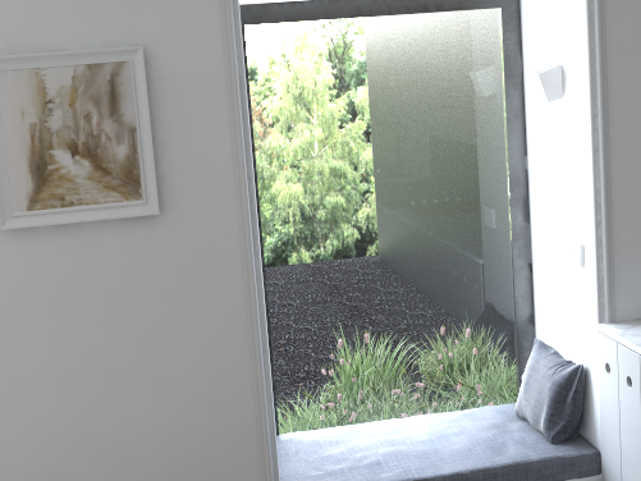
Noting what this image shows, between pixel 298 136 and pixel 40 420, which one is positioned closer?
pixel 40 420

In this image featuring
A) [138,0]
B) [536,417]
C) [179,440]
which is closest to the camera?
[138,0]

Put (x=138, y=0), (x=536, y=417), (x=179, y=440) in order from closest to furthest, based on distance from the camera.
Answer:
1. (x=138, y=0)
2. (x=179, y=440)
3. (x=536, y=417)

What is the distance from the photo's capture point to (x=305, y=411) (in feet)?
13.2

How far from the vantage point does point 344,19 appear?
3.84m

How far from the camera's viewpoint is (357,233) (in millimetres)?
3961

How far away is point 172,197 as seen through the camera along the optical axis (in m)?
3.24

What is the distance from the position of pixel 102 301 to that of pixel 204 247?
0.32m

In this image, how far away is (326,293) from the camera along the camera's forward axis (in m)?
3.98

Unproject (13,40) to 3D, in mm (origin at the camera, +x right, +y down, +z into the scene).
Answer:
(-833, -543, 3098)

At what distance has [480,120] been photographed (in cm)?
397

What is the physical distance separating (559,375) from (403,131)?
994 millimetres

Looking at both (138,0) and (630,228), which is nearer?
(138,0)

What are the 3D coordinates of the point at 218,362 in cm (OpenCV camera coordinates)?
(-30, 36, 333)

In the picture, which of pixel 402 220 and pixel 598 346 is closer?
pixel 598 346

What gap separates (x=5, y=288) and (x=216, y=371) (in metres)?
0.64

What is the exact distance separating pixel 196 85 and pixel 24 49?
47 centimetres

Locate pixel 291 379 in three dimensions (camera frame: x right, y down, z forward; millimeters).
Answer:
(-101, 490, 4000)

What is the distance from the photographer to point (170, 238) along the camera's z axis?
325 cm

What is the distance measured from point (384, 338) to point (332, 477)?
25.4 inches

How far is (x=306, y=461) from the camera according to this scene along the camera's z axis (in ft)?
12.2

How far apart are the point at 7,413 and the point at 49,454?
0.56ft

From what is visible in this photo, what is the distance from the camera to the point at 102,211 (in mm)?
3190
